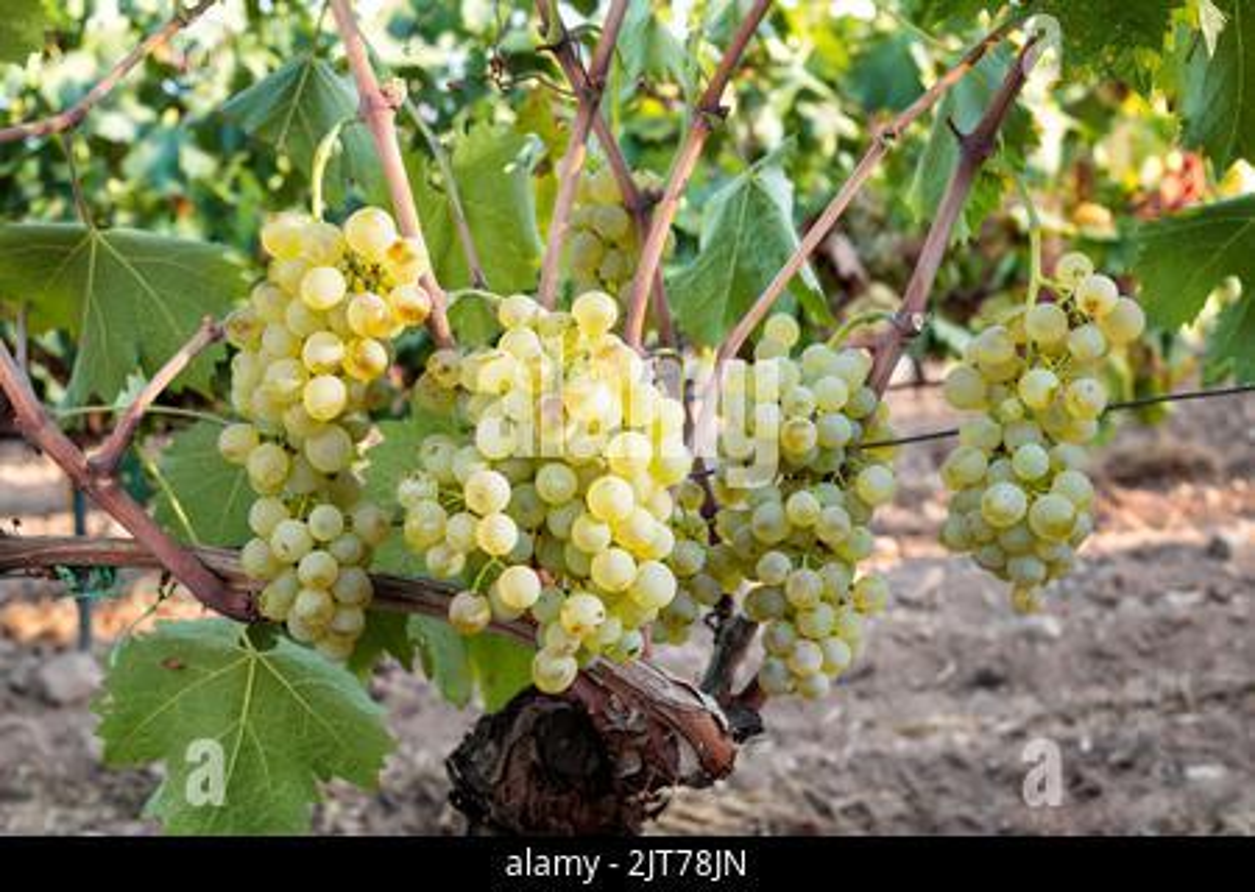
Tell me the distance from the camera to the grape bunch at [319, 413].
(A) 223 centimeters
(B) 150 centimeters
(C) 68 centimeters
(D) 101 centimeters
D
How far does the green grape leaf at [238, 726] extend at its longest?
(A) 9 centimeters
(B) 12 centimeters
B
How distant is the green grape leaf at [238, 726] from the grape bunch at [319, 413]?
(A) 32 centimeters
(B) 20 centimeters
B
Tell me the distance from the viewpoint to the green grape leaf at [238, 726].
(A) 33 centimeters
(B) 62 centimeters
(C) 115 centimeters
C
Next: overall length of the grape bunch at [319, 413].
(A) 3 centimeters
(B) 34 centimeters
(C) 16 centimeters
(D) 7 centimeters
C
